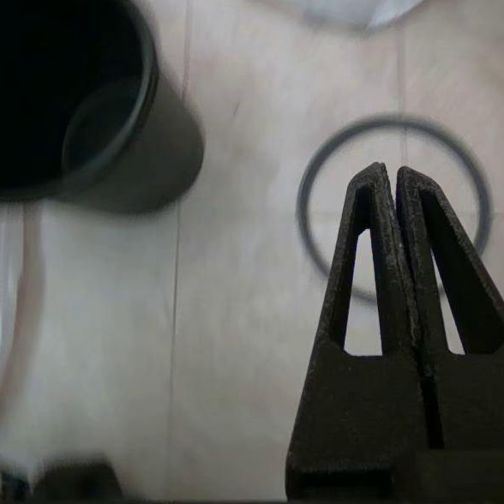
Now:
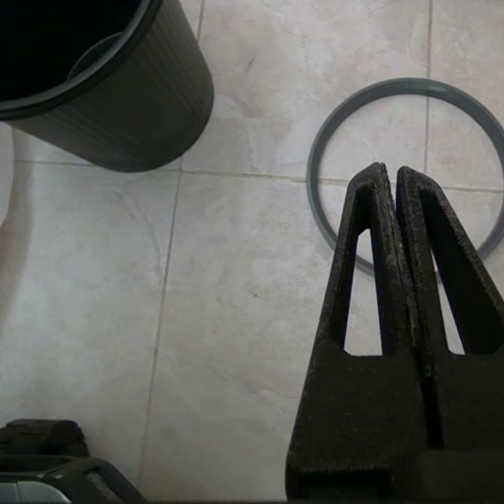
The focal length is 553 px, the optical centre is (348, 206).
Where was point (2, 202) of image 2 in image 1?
[17, 259]
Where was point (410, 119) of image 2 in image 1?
[389, 151]
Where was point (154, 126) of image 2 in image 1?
[154, 186]
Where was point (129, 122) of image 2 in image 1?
[133, 188]
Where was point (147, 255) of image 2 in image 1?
[155, 296]
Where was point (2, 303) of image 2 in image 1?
[25, 351]
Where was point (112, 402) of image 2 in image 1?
[135, 433]
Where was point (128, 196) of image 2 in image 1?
[132, 243]
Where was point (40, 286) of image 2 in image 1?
[59, 332]
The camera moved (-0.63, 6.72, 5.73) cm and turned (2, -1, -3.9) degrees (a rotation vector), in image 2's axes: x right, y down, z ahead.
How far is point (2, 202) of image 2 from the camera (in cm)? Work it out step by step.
Match in image 1: (17, 259)
Lens distortion: small
Corrected for the turn = (17, 259) rotated by (-2, 1, 3.9) degrees = (25, 256)
Shift in y = 256 − 202 = 54 px
Pixels from centre = 256 − 206 = 50 px
Depth = (focal length × move down − pixels from centre × move ahead) / shift = (553 × 6.72 − 50 × 5.73) / 54 = (3716.16 − 286.5) / 54 = 3429.66 / 54 = 63.5 cm
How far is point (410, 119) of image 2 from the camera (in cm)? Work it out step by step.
Match in image 1: (389, 151)
Lens distortion: small
Corrected for the turn = (389, 151) rotated by (-2, 1, 3.9) degrees = (402, 174)
Shift in y = 174 − 119 = 55 px
Pixels from centre = 174 − 206 = -32 px
Depth = (focal length × move down − pixels from centre × move ahead) / shift = (553 × 6.72 − (-32) × 5.73) / 55 = (3716.16 − (-183.36)) / 55 = 3899.52 / 55 = 70.9 cm
